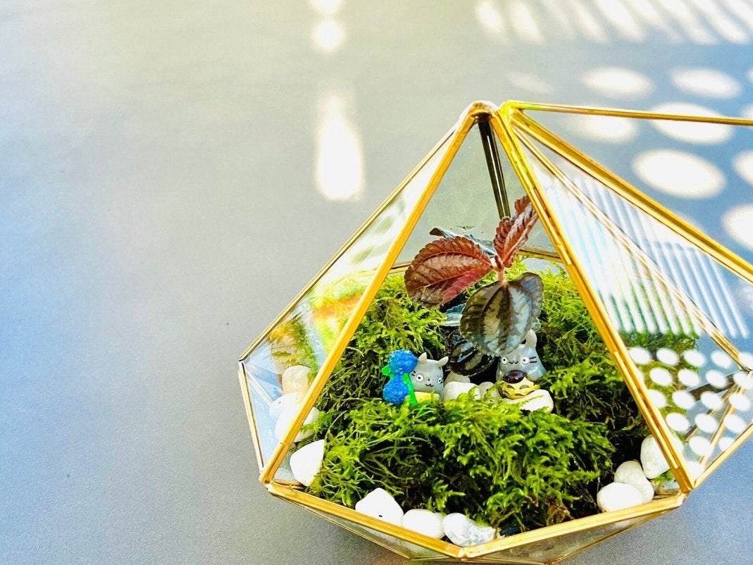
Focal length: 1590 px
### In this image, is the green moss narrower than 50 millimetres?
no

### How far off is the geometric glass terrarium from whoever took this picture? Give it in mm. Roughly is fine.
579 millimetres

